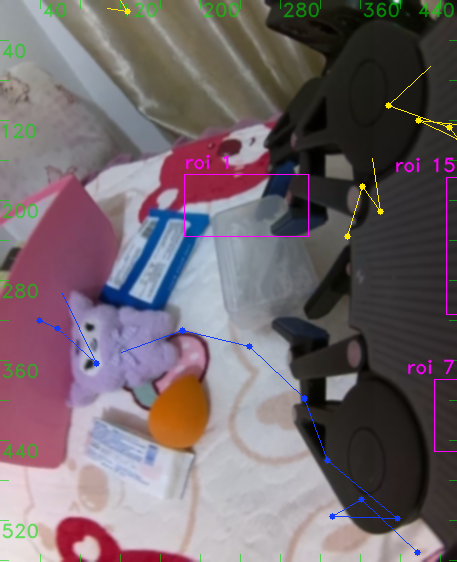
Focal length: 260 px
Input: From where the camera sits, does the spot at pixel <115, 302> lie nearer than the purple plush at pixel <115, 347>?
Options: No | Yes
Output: No
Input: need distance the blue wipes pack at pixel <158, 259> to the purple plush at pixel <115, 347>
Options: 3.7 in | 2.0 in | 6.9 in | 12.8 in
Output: 3.7 in
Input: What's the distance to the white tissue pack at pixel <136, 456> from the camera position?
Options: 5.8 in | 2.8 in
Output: 5.8 in
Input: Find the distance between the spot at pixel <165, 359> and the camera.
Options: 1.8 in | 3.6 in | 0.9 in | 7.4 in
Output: 7.4 in
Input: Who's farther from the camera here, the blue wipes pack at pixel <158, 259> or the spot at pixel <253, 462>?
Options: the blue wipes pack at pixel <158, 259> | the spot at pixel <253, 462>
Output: the blue wipes pack at pixel <158, 259>
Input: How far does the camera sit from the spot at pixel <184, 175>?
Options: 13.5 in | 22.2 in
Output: 13.5 in
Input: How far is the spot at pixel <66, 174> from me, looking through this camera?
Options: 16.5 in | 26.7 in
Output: 16.5 in
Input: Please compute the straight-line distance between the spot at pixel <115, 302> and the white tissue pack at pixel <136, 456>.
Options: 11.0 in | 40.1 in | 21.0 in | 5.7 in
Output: 5.7 in
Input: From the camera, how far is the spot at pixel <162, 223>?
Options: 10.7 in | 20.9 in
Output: 10.7 in
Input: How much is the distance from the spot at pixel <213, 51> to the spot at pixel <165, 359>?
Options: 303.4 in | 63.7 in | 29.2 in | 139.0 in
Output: 29.2 in
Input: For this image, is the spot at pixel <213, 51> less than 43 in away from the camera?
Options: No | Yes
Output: Yes
